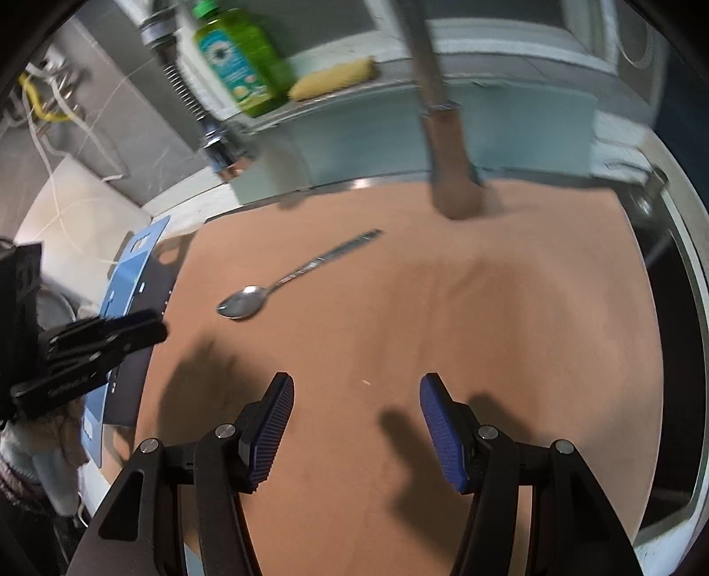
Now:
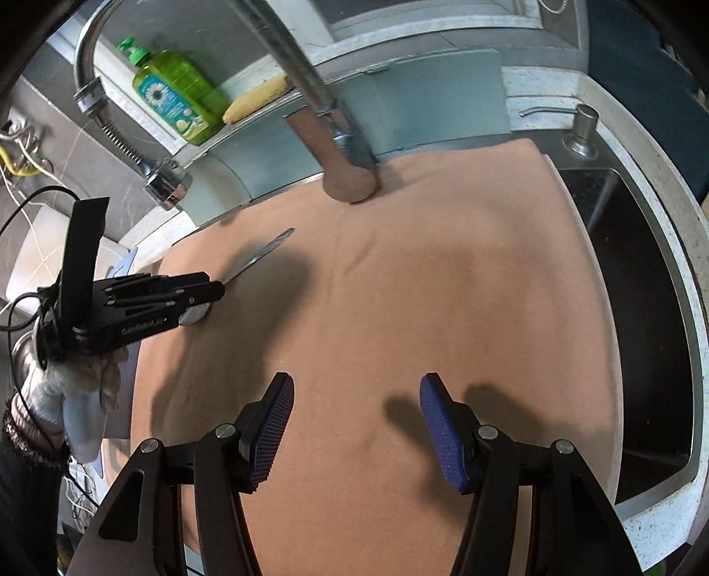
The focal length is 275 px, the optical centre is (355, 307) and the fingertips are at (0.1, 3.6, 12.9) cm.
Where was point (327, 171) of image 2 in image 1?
[440, 179]
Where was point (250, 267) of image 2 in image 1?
[321, 265]
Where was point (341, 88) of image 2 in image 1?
[447, 91]
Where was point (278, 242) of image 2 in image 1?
[358, 243]
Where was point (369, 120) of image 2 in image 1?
[469, 131]
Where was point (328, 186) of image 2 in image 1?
[436, 195]
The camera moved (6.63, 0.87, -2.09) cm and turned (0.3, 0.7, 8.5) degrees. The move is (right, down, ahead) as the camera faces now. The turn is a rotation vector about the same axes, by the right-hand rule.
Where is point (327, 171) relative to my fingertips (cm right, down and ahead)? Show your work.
In image 1: (440, 179)
Lens distortion: too large to triangulate
Depth ≈ 19.2 cm
Right of the camera ≈ -2.1 cm
Down from the camera ≈ -10.4 cm
Offset = (right, down, depth) - fingertips = (-2.1, -10.4, 19.2) - (0.1, 3.6, 12.9) = (-2.2, -14.0, 6.3) cm
Would the fingertips close on that exact spot? no
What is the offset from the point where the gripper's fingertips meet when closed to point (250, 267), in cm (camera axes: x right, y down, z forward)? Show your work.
In image 1: (321, 265)
Lens distortion: too large to triangulate
Depth ≈ 25.4 cm
Right of the camera ≈ -10.4 cm
Down from the camera ≈ -3.9 cm
Offset = (right, down, depth) - fingertips = (-10.4, -3.9, 25.4) - (0.1, 3.6, 12.9) = (-10.5, -7.5, 12.5) cm
Would the fingertips close on that exact spot? no
